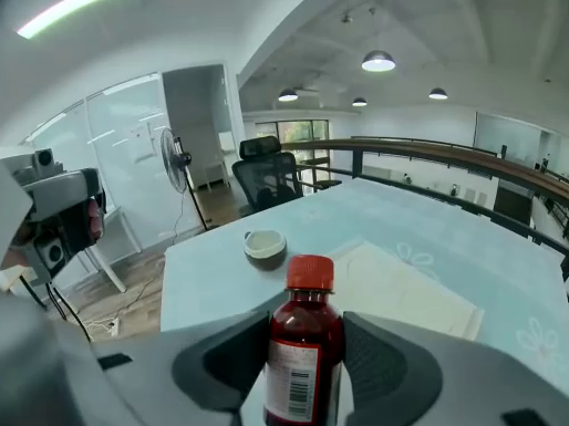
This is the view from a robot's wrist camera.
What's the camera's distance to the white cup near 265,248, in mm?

383 mm

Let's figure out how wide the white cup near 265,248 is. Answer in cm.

9.3 cm

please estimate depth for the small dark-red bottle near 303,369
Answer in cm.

7.7 cm

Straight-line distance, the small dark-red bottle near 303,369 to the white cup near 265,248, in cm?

32.1 cm

